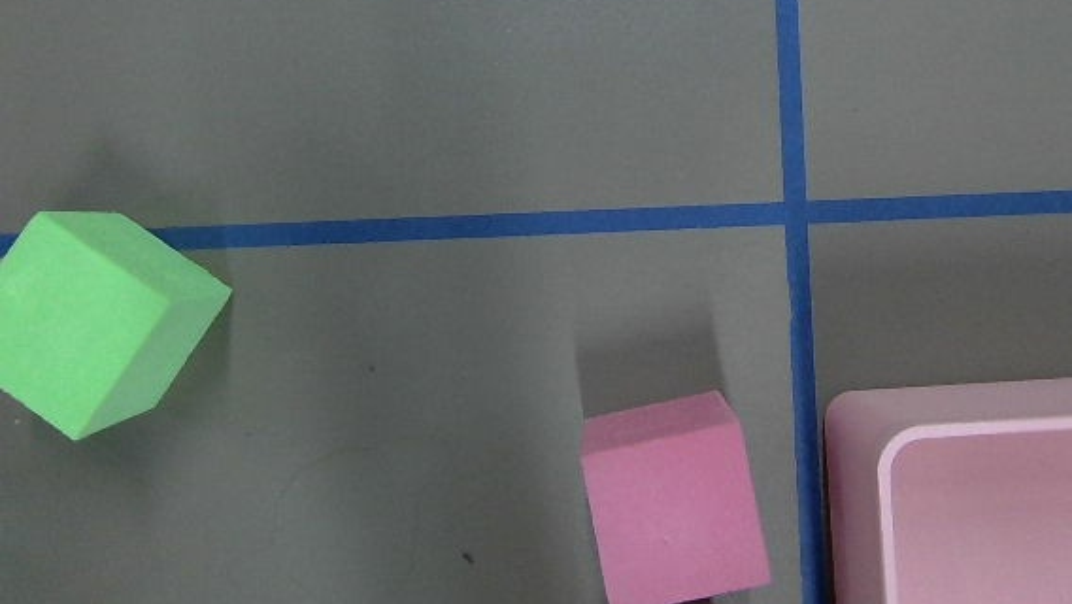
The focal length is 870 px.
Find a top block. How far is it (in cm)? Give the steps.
Pixel: (106, 310)
Edge pixels: (29, 407), (146, 233)
Size in the image = √((146 − 29)² + (407 − 233)²) = 210 px
Actual size ≈ 7.9 cm
Depth = focal length × actual size / size in the image = 870 × 7.9 / 210 = 32.7 cm
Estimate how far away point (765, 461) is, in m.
0.381
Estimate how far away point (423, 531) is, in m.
0.377
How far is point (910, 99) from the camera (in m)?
0.387
